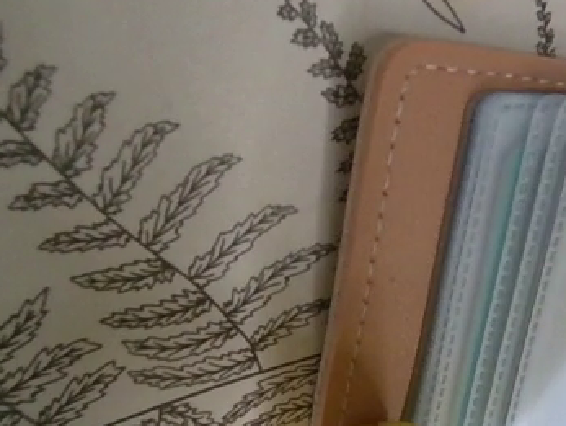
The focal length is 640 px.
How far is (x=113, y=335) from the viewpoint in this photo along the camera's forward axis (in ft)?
0.242

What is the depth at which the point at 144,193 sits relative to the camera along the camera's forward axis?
7.0cm

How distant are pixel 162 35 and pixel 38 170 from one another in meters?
0.018

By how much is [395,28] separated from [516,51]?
0.021 metres

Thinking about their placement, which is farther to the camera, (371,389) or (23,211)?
(371,389)

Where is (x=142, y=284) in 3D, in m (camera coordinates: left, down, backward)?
(0.015, 0.008, -0.073)

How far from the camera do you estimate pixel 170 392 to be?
3.11 inches

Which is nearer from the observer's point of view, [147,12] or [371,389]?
[147,12]

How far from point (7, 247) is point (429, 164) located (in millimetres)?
48

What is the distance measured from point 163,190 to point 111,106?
10 mm

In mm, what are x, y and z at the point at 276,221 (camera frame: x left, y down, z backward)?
(1, 1, -78)

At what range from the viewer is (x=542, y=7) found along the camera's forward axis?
8.5 centimetres

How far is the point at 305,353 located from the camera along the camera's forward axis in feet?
0.281

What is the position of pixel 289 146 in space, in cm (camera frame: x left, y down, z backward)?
(-0.1, -0.8, -7.6)

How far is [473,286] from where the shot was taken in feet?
0.285

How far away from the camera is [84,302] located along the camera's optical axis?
0.234 ft

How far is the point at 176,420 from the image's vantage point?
80 millimetres

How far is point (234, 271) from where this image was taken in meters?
0.077

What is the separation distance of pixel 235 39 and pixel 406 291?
0.039m
